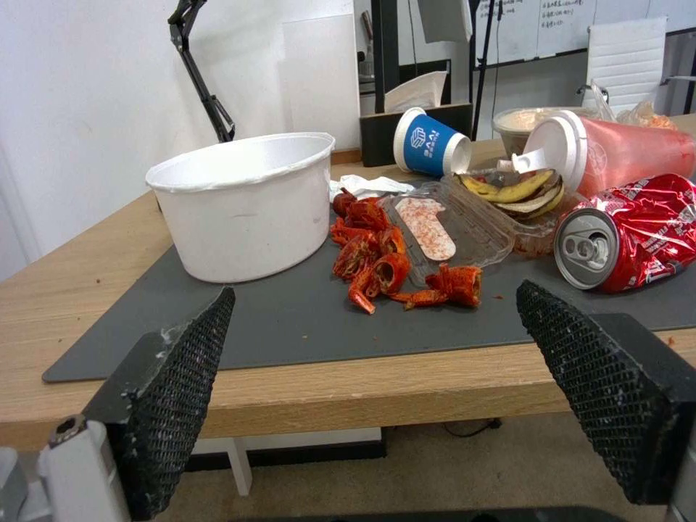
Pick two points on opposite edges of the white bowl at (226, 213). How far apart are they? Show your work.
Actual size ≈ 17.2 cm
Edges: (167, 226), (327, 192)
Size in pixels = √((327 − 167)² + (226 − 192)²) = 164 px
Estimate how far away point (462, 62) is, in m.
2.456
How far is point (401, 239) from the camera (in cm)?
35.1
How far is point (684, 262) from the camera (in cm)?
27.9
